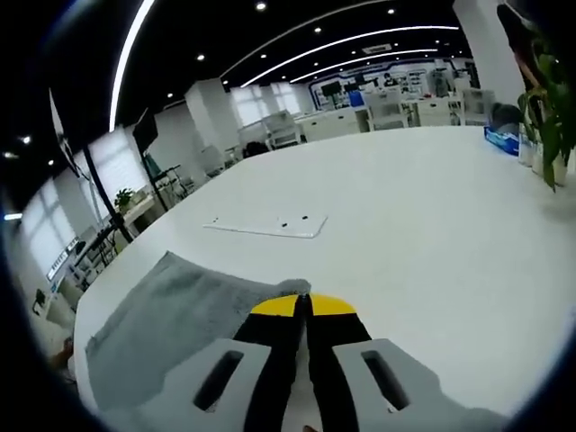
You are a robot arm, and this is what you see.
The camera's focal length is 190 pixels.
Query: closer to camera: the towel near [171, 319] or the flat white plate near [265, 225]?
(A) the flat white plate
(B) the towel
Result: B
Query: Does the spot at [384, 287] appear deeper in the image than the spot at [187, 165]?
(A) Yes
(B) No
Result: B
Query: How far is it from the spot at [384, 287] over to the flat white plate near [265, 225]?
(A) 1.0ft
(B) 0.7ft
(C) 1.4ft
(D) 2.0ft
Result: B
Query: Which one is closer to the lens, the spot at [309, 283] or the spot at [211, 121], in this image?
(A) the spot at [211, 121]
(B) the spot at [309, 283]
Result: B
Query: In the actual world, the spot at [161, 148] is how far from the towel near [171, 319]?
(A) 29.9ft
(B) 16.3ft
Result: B
Query: what is distance of the spot at [169, 99] to the camera
(A) 11.3ft
(B) 6.3ft
Result: A
